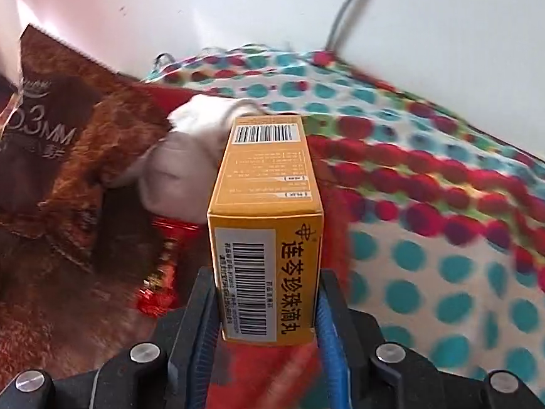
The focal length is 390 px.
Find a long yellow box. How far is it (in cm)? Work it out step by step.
Position in the image: (265, 210)
Endpoints: (209, 230), (322, 230)
Size in the image = 322 - 209 = 113 px
True size ≈ 2.8 cm
Depth = focal length · true size / size in the image = 390 · 2.8 / 113 = 9.7 cm
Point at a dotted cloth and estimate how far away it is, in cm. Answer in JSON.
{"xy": [478, 264], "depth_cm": 22.1}
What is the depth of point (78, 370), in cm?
17.6
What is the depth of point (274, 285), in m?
0.104
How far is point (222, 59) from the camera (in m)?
0.435
